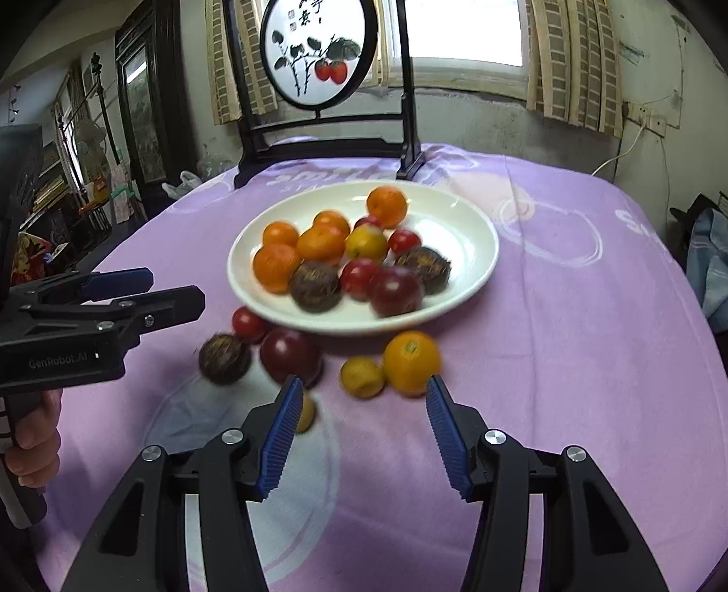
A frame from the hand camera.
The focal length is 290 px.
Prompt: Estimate the distance between the camera and pixel x=300, y=210. In millimeters, please. Just the number.
Response: 343

Prompt: Is pixel x=355, y=472 more distant from the camera than 300mm? (Y/N)
Response: N

Prompt: Estimate depth: pixel x=318, y=162. In millimeters, please. Just the number.
Response: 540

Prompt: How much distance separates the camera from pixel x=463, y=539? In millimeters, please. Just the number.
Response: 103

Prompt: Give the 3D distance separating pixel x=139, y=299 and pixel x=463, y=539. In millimeters, please. Just the number.
Response: 200

Prompt: Measured from the camera, is pixel x=346, y=252 farther than pixel x=139, y=299? (Y/N)
Response: Y

